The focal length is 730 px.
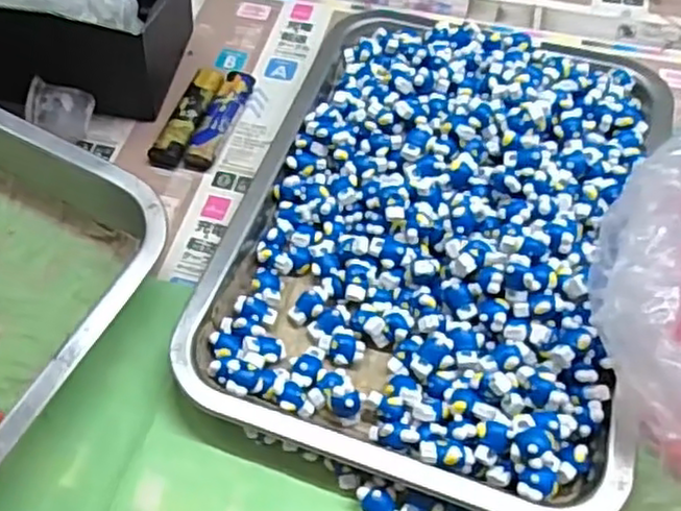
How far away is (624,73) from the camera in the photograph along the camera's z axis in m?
0.48

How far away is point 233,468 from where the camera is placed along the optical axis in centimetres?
33.1

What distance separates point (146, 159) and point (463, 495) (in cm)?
26.4

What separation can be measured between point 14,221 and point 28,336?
0.251 feet

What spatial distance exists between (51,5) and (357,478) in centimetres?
30.7

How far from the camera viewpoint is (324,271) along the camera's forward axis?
38.8cm

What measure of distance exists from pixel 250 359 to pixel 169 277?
7.8 cm

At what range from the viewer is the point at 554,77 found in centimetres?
45.4

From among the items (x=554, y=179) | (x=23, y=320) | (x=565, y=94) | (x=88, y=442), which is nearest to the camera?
(x=88, y=442)

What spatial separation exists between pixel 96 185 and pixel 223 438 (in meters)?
0.15

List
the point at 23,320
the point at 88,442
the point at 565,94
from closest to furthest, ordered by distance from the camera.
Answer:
the point at 88,442
the point at 23,320
the point at 565,94

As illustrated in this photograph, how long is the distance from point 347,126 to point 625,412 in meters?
0.21

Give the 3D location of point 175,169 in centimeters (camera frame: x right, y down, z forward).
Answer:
(-10.2, -5.3, 43.8)

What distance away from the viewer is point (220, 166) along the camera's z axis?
444 mm

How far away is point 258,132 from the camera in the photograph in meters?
0.47

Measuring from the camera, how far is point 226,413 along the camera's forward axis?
333mm

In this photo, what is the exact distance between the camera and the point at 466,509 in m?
0.32

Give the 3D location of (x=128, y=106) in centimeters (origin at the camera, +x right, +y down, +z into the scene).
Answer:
(-13.8, -9.6, 45.9)

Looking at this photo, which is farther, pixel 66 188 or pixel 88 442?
pixel 66 188

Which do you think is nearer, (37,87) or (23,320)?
(23,320)

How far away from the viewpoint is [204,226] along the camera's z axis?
415 mm

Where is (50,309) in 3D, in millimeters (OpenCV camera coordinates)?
(-155, 29, 371)

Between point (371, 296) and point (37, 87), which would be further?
point (37, 87)
